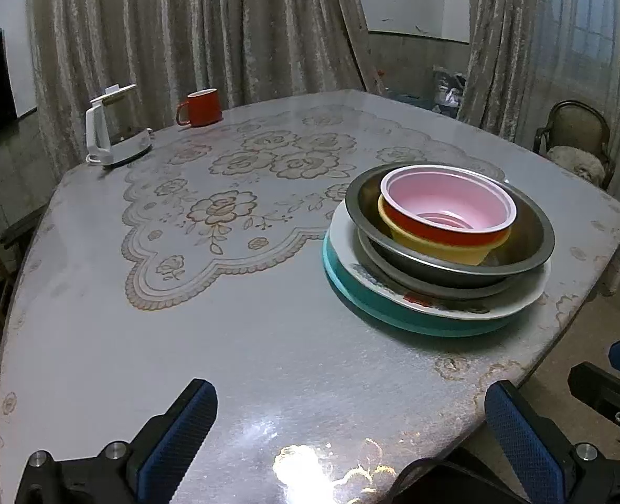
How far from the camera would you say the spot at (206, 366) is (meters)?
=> Estimated at 0.216 m.
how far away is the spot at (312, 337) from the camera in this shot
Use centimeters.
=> Somewhere near 23.0 cm.
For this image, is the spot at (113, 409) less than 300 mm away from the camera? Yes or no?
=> Yes
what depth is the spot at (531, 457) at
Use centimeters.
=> Approximately 5.8 cm.
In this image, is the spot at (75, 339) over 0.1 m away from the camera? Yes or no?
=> Yes
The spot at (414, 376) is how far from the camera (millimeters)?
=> About 196 mm.
